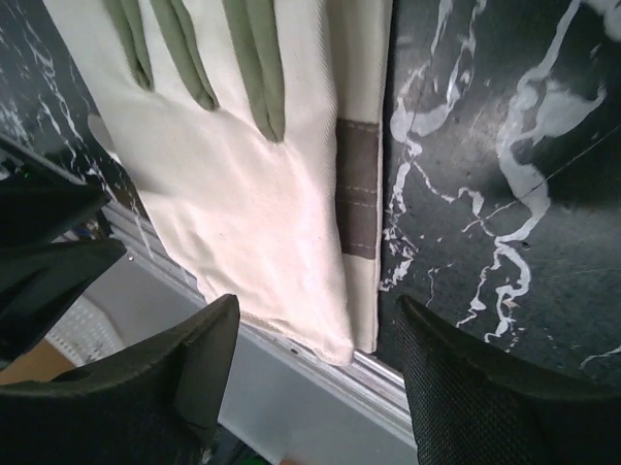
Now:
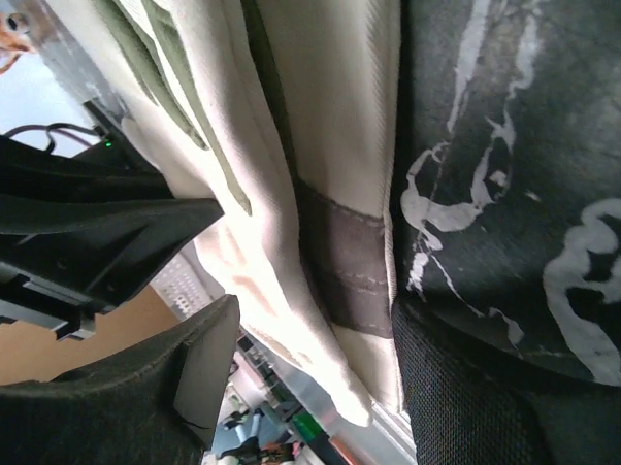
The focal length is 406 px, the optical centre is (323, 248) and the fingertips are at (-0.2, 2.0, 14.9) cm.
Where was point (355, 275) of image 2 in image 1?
[353, 188]
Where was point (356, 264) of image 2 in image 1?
[355, 174]
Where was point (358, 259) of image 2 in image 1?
[357, 167]
